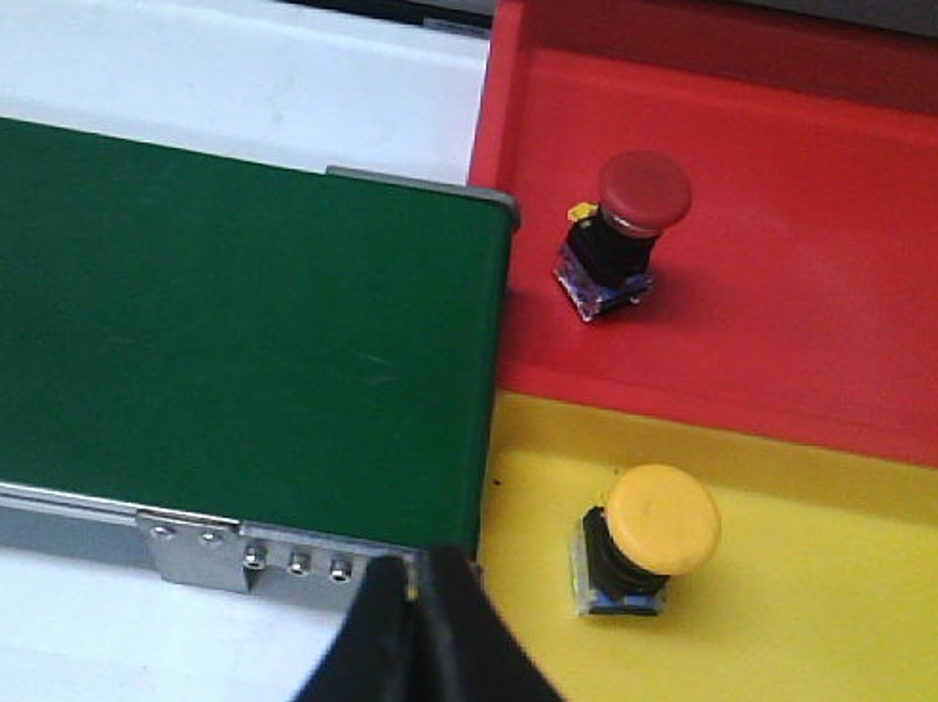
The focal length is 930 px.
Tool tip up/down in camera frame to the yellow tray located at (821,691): down
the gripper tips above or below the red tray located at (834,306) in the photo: below
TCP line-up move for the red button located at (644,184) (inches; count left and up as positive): (-3.5, 0.4)
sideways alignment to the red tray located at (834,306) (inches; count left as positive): -7.7
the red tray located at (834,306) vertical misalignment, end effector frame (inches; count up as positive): -2.2
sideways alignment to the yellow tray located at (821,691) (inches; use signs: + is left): -6.0
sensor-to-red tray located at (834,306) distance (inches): 17.6
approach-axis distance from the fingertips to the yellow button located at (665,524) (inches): 6.9
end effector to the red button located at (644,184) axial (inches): 11.0
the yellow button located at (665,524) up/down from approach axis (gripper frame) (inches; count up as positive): -3.4
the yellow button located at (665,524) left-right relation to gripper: right
